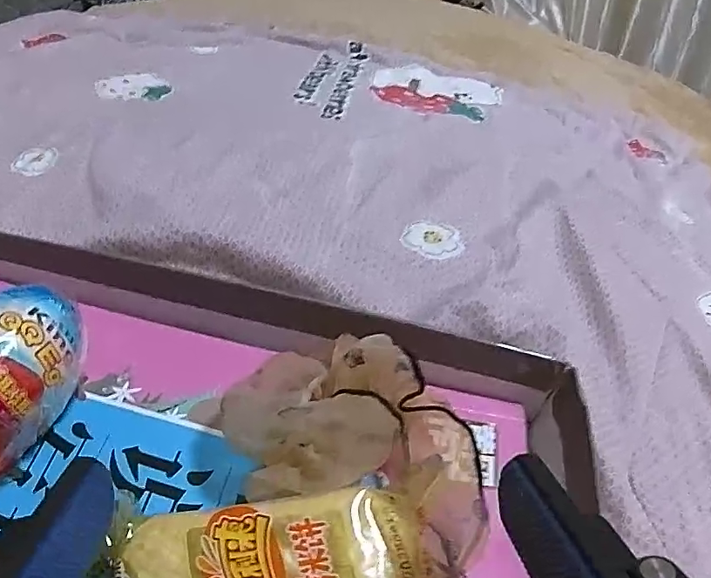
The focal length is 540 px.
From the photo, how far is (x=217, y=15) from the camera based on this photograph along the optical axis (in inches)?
30.13

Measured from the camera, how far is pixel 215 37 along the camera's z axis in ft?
1.905

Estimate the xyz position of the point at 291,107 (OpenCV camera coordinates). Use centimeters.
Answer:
(-5.2, -15.4, 43.4)

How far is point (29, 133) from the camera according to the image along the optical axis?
1.130ft

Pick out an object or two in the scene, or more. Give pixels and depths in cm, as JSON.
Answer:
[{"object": "shallow pink box", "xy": [555, 402], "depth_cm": 22.1}, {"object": "yellow rice-cracker pack", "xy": [280, 576], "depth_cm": 11.8}, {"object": "beige scrunchie", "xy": [324, 411], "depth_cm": 16.3}]

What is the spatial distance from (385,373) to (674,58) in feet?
8.535

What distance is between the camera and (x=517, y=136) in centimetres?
47.4

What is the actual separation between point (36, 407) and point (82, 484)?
0.087m

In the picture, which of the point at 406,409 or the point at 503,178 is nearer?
the point at 406,409

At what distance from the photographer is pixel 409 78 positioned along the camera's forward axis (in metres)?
0.560

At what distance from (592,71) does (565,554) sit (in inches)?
41.86

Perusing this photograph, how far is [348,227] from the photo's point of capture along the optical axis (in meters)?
0.305

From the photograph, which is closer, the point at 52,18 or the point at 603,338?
the point at 603,338

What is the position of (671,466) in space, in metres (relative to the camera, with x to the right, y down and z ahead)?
(0.154, 0.082, 0.215)

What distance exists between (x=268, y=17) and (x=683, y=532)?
2.786ft

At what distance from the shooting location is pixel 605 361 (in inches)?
10.15

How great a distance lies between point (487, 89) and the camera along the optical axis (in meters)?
0.584

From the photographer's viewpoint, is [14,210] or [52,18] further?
[52,18]
